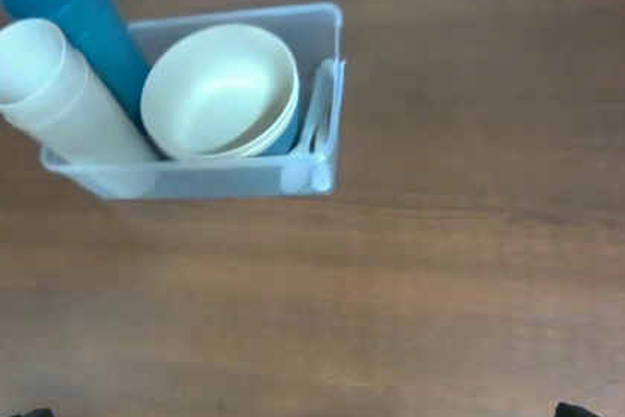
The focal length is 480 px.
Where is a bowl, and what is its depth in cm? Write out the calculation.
Pixel: (218, 90)
Endpoints: (142, 96), (298, 87)
Size in pixels = sqrt((298 - 142)^2 + (96 - 87)^2) = 156 px
True size ≈ 16.9 cm
Distance from the camera = focal length * true size / size in pixels = 480 * 16.9 / 156 = 52.0 cm
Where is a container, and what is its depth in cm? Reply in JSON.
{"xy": [194, 180], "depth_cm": 51.5}
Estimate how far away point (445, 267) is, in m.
0.488
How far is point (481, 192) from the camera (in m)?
0.506
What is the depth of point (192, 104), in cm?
56.5
